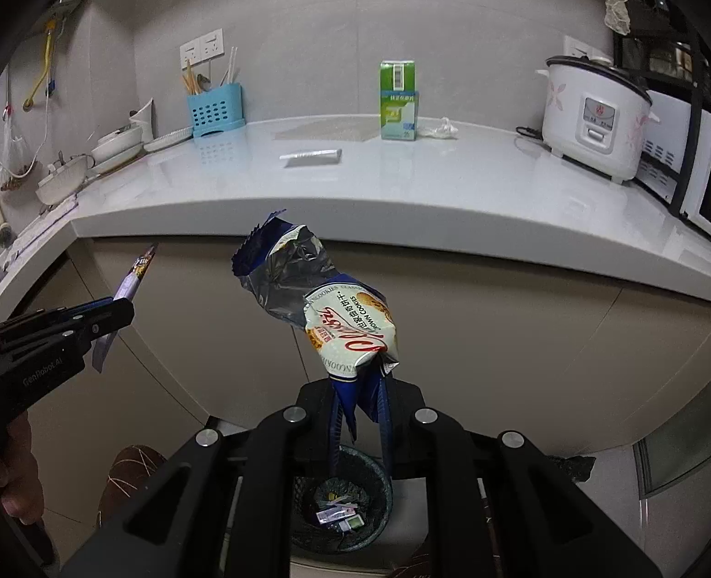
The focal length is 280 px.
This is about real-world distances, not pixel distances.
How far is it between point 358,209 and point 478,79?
23.15 inches

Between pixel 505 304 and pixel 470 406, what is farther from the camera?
pixel 470 406

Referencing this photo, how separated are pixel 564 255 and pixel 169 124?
3.496 ft

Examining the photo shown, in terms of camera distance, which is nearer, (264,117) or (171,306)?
(171,306)

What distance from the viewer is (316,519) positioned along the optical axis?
582 millimetres

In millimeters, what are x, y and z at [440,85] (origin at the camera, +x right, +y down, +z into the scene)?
(196, -481, 519)

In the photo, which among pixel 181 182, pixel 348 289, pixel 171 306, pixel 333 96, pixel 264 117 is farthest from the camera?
pixel 264 117

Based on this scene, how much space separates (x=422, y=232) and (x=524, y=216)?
0.082 m

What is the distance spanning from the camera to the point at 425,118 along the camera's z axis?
1.901 ft

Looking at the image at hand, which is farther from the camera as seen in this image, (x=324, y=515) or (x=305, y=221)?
(x=324, y=515)

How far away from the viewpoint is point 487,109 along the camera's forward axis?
52.7 cm

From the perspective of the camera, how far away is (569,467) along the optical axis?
20.31 inches

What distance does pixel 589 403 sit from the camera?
1.177 ft

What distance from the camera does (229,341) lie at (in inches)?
16.15

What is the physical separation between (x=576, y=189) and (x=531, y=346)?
0.204 metres

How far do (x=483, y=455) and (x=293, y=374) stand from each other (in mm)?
405

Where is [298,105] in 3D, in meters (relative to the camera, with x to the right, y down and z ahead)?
(-0.152, -0.476, 0.614)

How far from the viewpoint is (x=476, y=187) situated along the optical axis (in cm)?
22.1

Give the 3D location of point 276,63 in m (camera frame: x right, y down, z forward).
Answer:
(-0.208, -0.581, 0.535)

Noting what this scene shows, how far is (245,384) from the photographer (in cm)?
51.1

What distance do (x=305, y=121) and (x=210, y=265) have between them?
43.7cm

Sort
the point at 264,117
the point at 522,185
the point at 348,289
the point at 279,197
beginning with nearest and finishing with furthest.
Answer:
1. the point at 348,289
2. the point at 279,197
3. the point at 522,185
4. the point at 264,117

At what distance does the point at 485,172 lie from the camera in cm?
25.6
